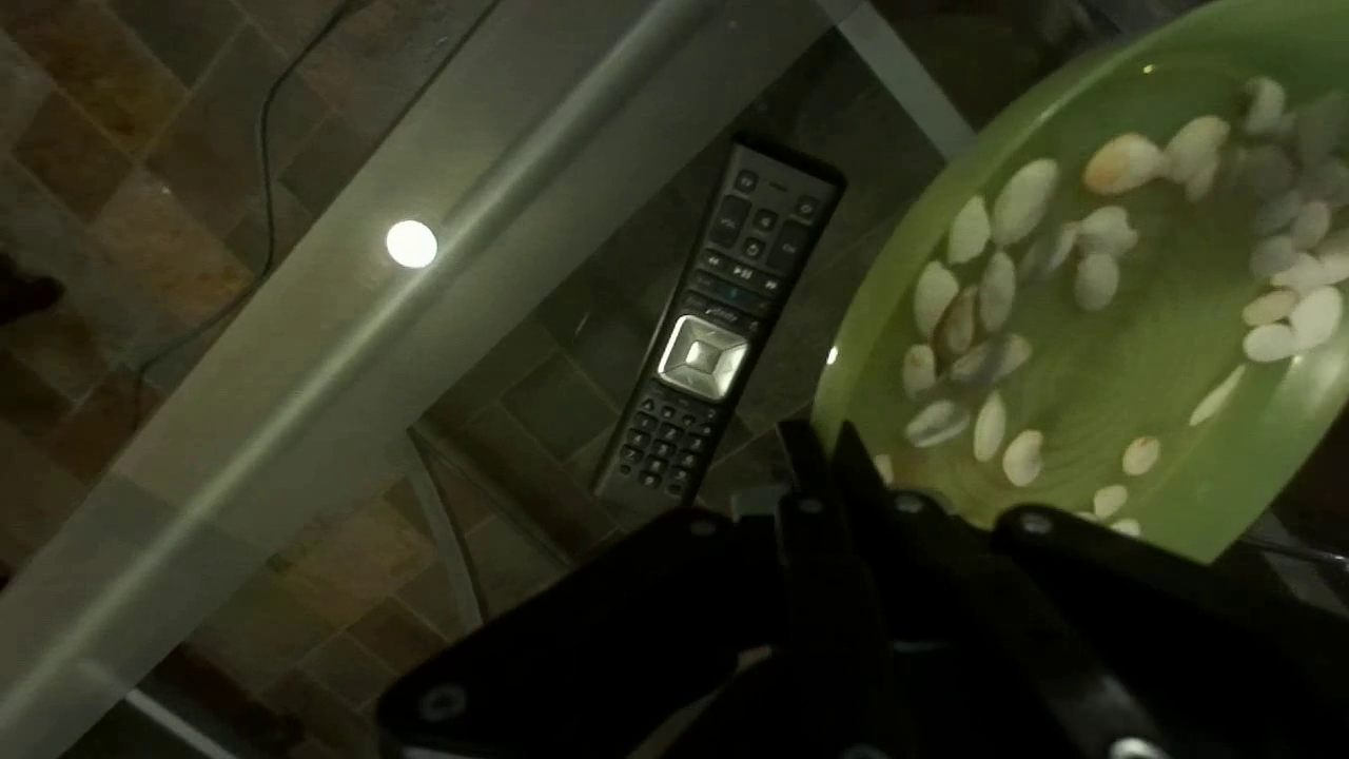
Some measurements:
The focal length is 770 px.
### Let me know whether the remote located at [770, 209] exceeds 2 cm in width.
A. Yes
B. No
A

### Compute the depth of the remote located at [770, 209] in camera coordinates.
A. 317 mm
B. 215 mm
A

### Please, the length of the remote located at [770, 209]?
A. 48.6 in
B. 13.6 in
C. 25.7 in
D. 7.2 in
D

